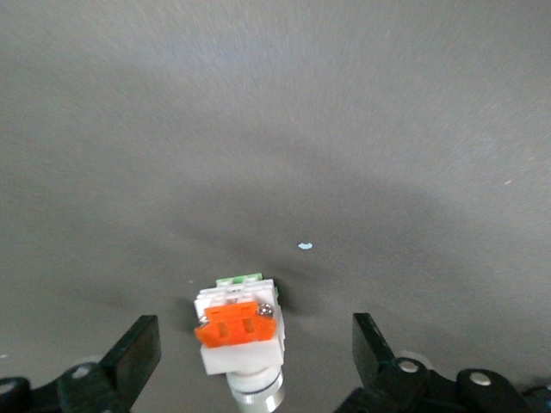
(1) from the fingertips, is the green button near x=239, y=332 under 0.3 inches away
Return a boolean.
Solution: False
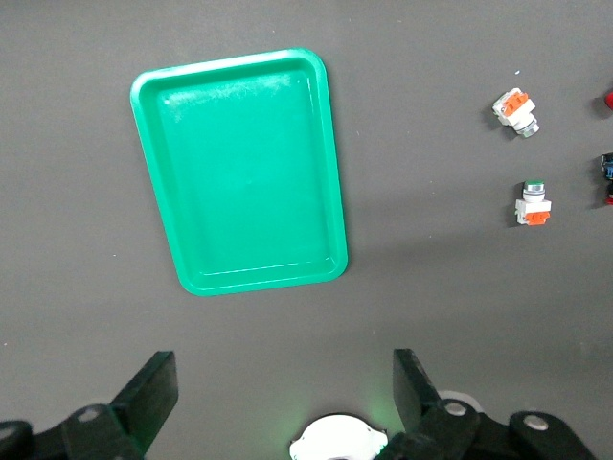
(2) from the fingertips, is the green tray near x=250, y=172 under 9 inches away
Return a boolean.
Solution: False
